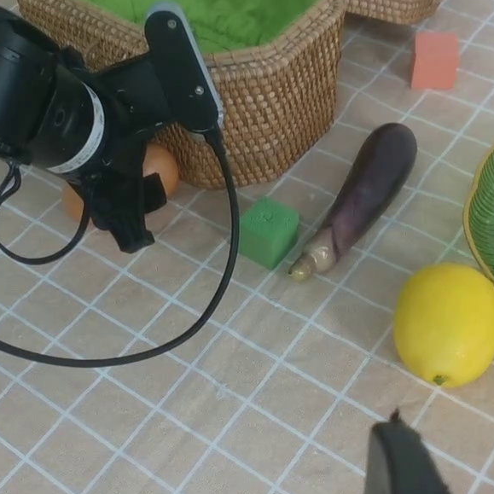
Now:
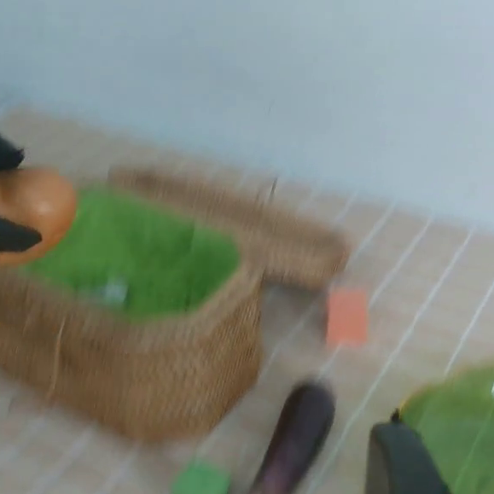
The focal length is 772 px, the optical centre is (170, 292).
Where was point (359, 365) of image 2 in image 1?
[444, 113]
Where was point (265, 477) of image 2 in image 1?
[336, 218]
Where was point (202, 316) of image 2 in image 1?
[281, 41]
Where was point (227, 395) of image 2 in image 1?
[299, 138]
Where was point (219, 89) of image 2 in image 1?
out of view
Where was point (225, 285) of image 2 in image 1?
[308, 8]
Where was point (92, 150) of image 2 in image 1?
out of view
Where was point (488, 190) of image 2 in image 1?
out of view
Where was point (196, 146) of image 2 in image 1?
out of view
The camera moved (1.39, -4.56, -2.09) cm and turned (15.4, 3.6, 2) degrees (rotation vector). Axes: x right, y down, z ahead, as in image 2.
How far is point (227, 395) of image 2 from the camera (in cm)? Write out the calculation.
In image 1: (299, 138)
Lens distortion: small
With the camera's turn undone = (299, 138) rotated by (-15.4, -3.6, -2) degrees = (246, 345)
Disparity in y = 345 - 395 = -50 px
Pixels from centre = 345 - 292 = 53 px
Depth = (focal length * move down - pixels from centre * move ahead) / disparity = (772 * (-4.56) - 53 * (-2.09)) / (-50) = (-3520.32 - (-110.77)) / (-50) = -3409.55 / (-50) = 68.2 cm
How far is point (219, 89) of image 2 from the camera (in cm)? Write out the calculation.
In image 1: out of view, so can't triangulate
Estimated depth ≈ 101.7 cm
